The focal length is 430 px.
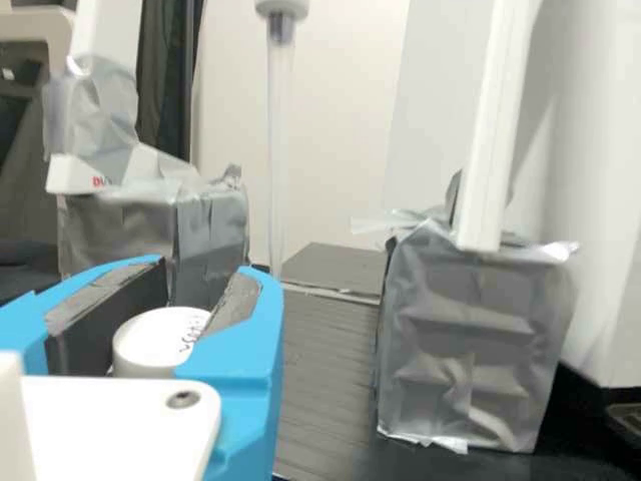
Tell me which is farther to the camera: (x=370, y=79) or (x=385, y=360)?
(x=370, y=79)

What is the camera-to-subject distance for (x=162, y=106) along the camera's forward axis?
1220 mm

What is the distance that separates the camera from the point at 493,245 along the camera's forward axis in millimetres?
223

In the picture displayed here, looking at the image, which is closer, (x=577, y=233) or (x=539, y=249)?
(x=539, y=249)

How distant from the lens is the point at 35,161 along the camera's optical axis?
112.4cm

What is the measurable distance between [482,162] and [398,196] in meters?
0.281

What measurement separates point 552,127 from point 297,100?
961mm

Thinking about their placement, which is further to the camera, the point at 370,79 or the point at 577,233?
the point at 370,79

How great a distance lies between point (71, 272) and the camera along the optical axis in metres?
0.321

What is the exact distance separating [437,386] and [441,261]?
0.072 m

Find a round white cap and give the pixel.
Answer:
[157,341]

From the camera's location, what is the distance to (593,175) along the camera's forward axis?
0.821ft

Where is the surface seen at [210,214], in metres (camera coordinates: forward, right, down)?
(0.326, -0.085, -0.019)

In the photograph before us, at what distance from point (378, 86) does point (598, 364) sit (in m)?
0.975

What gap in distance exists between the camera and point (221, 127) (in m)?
1.253

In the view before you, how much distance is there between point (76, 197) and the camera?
307 millimetres

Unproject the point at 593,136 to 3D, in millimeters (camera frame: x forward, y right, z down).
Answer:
(252, 153, -59)

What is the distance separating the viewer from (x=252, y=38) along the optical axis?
1.182 metres
